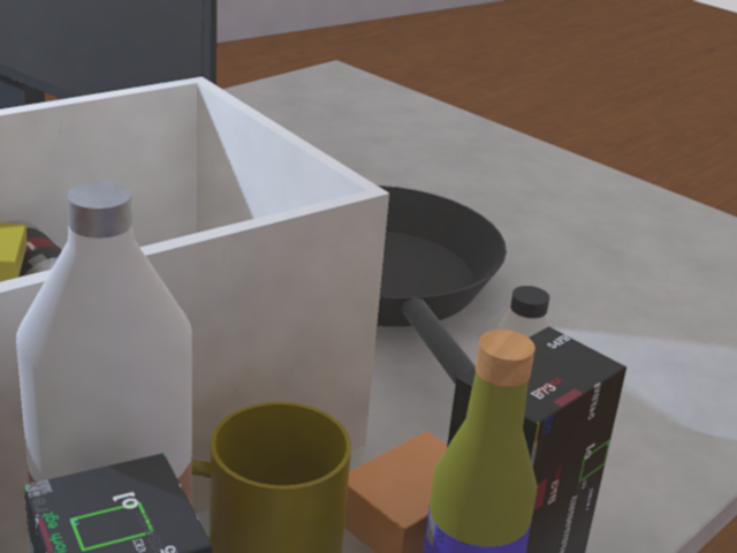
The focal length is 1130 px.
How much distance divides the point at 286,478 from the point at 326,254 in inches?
6.17

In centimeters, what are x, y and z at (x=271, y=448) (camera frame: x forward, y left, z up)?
(76.3, 6.6, -11.6)

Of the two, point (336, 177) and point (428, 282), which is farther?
point (428, 282)

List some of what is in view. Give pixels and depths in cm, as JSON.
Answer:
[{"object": "mug", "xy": [282, 460], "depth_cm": 76.9}, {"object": "bottle", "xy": [105, 351], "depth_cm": 54.6}]

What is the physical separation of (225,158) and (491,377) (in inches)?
16.41

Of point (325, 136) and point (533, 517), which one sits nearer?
point (533, 517)

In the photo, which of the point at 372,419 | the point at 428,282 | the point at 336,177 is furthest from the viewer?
the point at 428,282

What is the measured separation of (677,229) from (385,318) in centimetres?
42.5

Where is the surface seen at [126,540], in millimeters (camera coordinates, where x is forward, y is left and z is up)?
(493, 106, -115)

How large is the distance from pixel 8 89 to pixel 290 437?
2.013ft

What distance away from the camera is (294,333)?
0.79m

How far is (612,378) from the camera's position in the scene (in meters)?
0.70

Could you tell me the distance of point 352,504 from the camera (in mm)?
792

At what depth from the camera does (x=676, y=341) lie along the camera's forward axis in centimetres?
106.9

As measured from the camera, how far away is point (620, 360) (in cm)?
103.3

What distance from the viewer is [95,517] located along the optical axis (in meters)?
0.50

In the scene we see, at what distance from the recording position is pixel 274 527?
0.69m

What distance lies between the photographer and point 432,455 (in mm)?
827
